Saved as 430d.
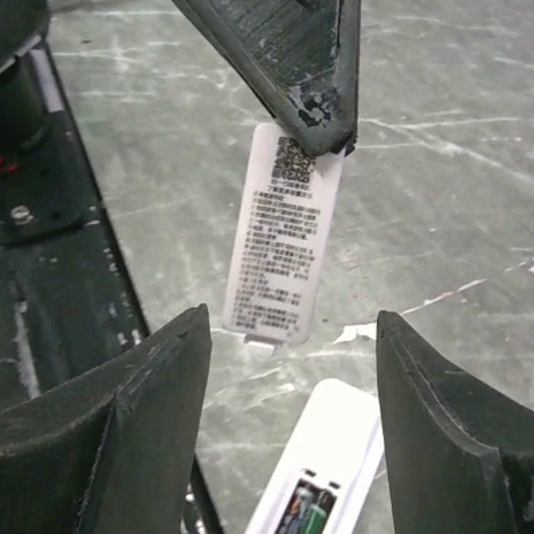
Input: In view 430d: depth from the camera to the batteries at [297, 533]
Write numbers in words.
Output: twenty-eight centimetres
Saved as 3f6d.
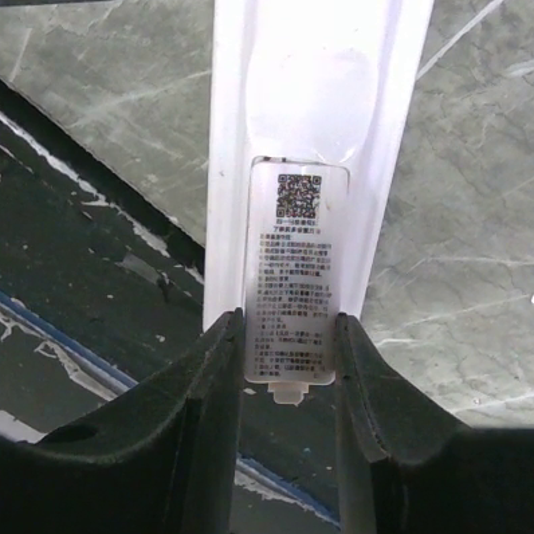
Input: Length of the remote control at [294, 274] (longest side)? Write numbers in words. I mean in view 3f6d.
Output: six centimetres
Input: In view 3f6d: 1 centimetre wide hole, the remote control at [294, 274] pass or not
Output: no
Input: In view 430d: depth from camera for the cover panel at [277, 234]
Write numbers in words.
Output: fifteen centimetres
